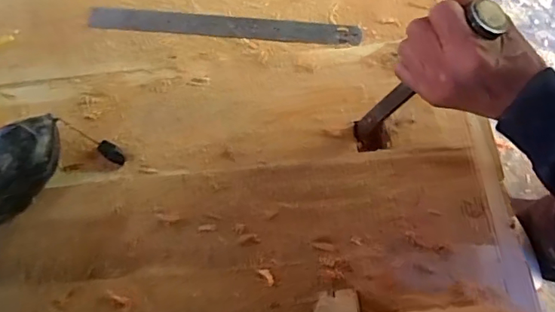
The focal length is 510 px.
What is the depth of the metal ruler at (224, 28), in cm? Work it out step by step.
Edges: (87, 17), (362, 36)
True size ≈ 32.6 cm
Size in the image = √((362 - 87)² + (36 - 17)²) = 276 px
Distance = focal length × true size / size in the image = 510 × 32.6 / 276 = 60.2 cm
